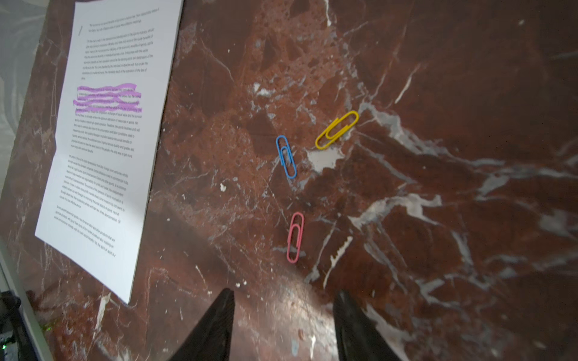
How much lateral travel brings the tool tip in line with the pink clip seen at (295,238)?

Right by 7 millimeters

please estimate depth for the pink clip seen at (295,238)

127 millimeters

